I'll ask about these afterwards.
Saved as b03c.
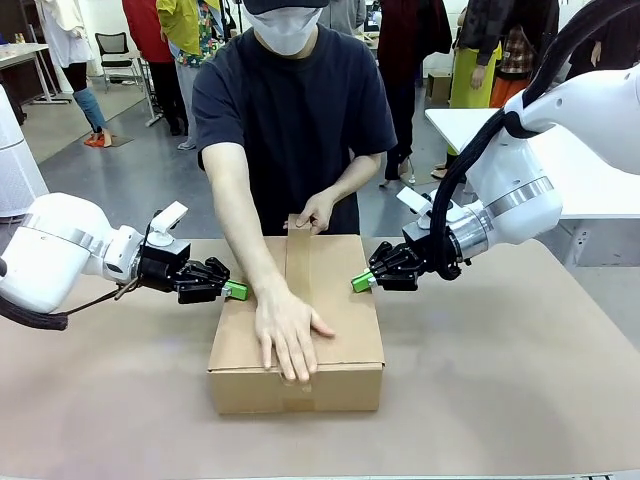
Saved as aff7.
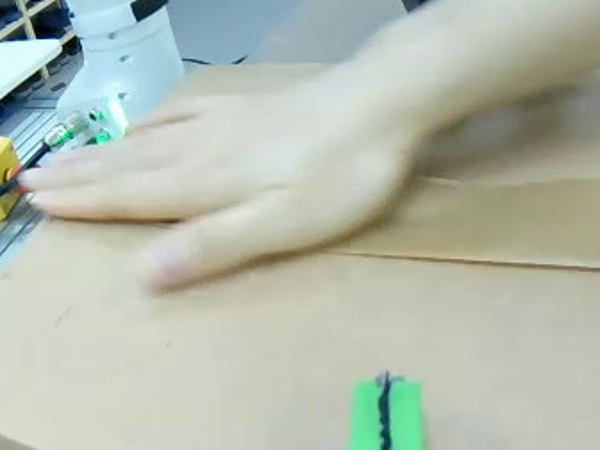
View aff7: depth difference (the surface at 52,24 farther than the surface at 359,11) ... 2395mm
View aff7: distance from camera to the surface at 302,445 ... 155mm
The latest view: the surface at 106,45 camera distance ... 692mm
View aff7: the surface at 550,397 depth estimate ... 154mm
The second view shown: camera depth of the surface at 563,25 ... 221mm
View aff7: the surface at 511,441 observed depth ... 146mm
